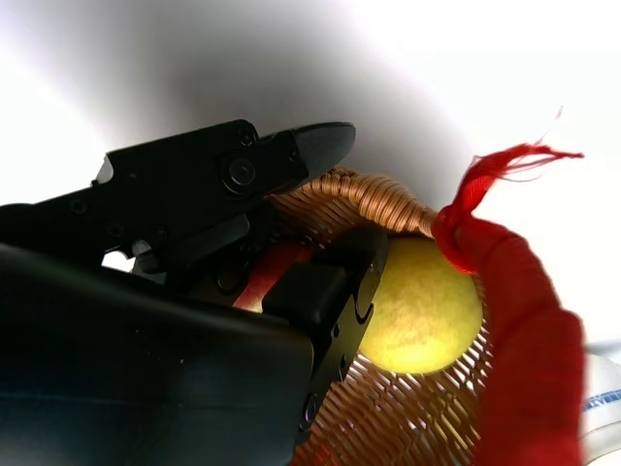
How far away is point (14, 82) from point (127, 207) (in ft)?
0.435

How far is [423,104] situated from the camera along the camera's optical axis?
7.62 inches

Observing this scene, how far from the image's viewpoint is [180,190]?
3.08 inches

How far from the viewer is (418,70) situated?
0.180 metres

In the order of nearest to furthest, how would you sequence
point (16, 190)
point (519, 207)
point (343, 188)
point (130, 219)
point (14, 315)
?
1. point (14, 315)
2. point (130, 219)
3. point (343, 188)
4. point (16, 190)
5. point (519, 207)

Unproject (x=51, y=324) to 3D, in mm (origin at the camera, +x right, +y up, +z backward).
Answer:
(-34, -12, -49)

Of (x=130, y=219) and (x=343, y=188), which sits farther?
(x=343, y=188)

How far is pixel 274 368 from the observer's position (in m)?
0.074

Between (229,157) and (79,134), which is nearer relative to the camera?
(229,157)

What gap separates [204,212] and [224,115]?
113mm

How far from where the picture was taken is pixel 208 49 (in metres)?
0.159

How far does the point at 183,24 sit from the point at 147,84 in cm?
3.1

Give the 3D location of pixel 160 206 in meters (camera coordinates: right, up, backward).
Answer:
(-0.030, 0.006, -0.076)

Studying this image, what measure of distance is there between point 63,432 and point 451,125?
0.208m

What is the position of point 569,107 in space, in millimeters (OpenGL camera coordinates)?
(141, 71, -208)

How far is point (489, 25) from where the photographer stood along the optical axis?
6.71 inches

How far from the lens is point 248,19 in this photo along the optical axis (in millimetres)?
153

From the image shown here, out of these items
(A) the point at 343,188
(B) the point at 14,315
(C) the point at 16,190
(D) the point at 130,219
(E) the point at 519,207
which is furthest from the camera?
(E) the point at 519,207

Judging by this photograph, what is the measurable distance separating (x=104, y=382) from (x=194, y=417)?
0.016 m

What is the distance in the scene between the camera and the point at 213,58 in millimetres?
162

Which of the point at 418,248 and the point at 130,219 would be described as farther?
the point at 418,248

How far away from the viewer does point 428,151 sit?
21.6 cm
